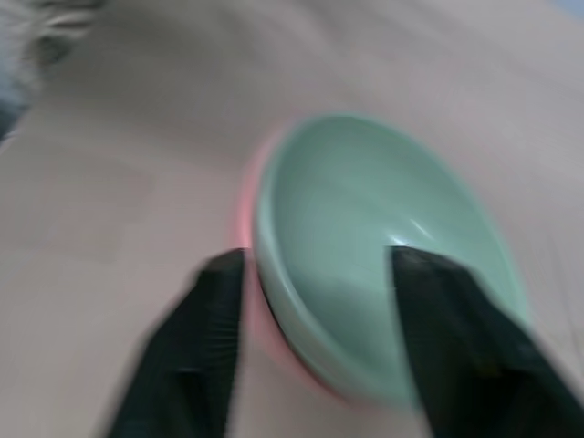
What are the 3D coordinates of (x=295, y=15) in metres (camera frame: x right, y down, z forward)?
(0.007, -0.176, 0.312)

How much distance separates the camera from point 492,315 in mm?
66

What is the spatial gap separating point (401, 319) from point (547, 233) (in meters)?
0.33

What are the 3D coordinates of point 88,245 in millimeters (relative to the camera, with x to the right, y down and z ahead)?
(-96, 13, 173)

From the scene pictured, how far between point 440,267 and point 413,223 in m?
0.13

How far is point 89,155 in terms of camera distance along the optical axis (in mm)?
193

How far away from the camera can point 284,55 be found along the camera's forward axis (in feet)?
0.94

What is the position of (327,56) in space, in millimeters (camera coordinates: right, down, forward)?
(34, -139, 307)

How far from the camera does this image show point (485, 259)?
195 millimetres

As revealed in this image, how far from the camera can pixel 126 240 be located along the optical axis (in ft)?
0.59

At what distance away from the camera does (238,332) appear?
0.272ft

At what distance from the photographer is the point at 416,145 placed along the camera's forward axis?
198mm

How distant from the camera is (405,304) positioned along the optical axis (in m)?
0.09

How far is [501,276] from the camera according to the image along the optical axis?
18.8cm
